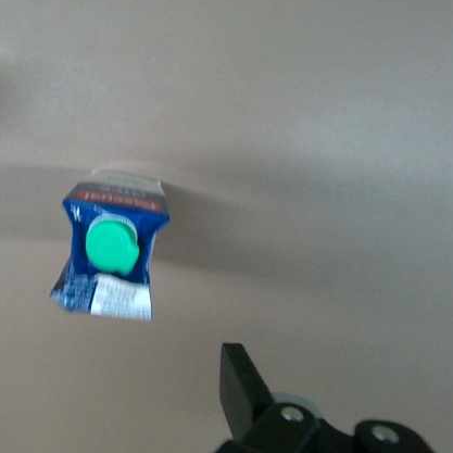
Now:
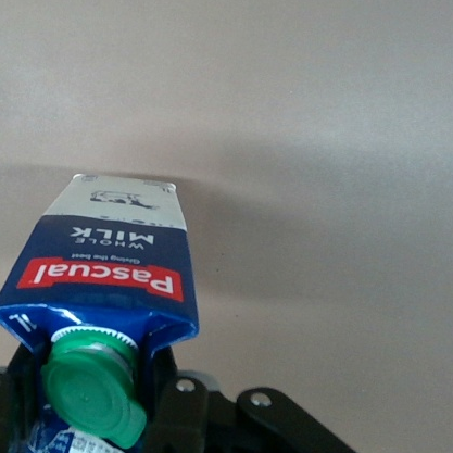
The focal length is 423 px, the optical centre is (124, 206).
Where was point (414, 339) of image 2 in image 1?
[390, 314]
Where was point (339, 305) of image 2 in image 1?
[326, 281]
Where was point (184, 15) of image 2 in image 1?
[206, 19]
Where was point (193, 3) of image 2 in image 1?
[215, 9]
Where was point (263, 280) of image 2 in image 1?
[261, 255]
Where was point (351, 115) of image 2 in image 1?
[346, 114]
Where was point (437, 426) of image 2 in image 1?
[405, 392]
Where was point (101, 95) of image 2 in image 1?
[130, 84]
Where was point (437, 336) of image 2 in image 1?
[410, 313]
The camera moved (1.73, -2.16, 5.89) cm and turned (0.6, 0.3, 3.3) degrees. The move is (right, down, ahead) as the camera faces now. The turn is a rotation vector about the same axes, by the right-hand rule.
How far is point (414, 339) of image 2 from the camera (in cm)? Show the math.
In image 1: (390, 314)
Lens distortion: small
Corrected for the turn = (390, 314) rotated by (-0.6, -0.3, -3.3) degrees = (393, 303)
Shift in y = 303 - 339 = -36 px
Pixels from centre = 303 - 206 = 97 px
Depth = (focal length * move down - pixels from centre * move ahead) / shift = (423 * (-2.16) - 97 * 5.89) / (-36) = (-913.68 - 571.33) / (-36) = -1485.01 / (-36) = 41.3 cm
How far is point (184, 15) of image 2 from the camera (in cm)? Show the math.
In image 1: (206, 19)
Lens distortion: small
Corrected for the turn = (206, 19) rotated by (-0.6, -0.3, -3.3) degrees = (193, 20)
Shift in x = 193 - 184 = 9 px, too small to triangulate
Estimated depth ~ 36.7 cm
